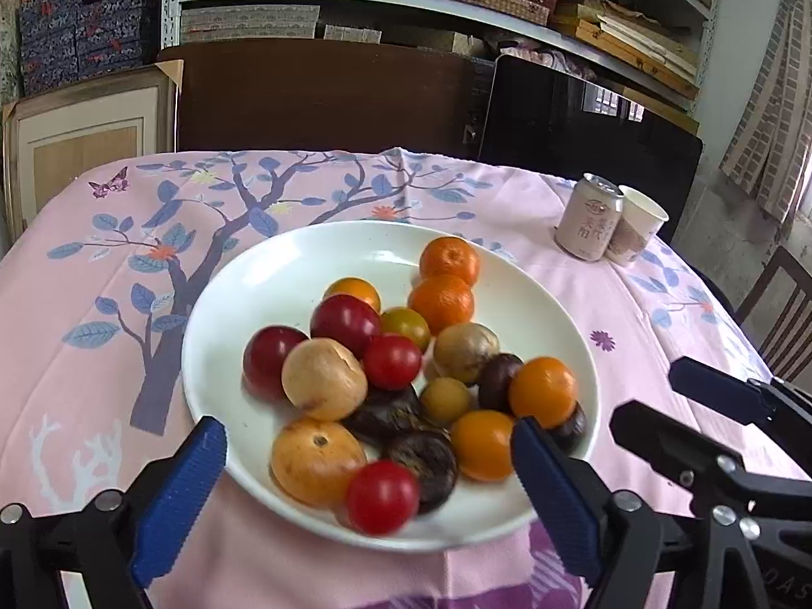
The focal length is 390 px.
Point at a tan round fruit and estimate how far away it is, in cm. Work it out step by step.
Location: (322, 376)
Endpoints: (289, 352), (357, 407)
Span in pixels = √((357 - 289)² + (407 - 352)²) = 87 px
True span ≈ 3.9 cm
Distance from the camera = focal length × true span / span in pixels = 390 × 3.9 / 87 = 17.5 cm
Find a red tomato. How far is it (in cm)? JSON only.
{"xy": [381, 498], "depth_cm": 13.6}
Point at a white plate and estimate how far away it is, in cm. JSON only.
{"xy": [277, 282], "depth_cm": 27.2}
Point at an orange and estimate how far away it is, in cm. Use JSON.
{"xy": [542, 390], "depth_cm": 16.7}
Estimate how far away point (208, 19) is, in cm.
76.6
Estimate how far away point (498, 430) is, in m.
0.17
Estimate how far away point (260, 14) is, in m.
0.79
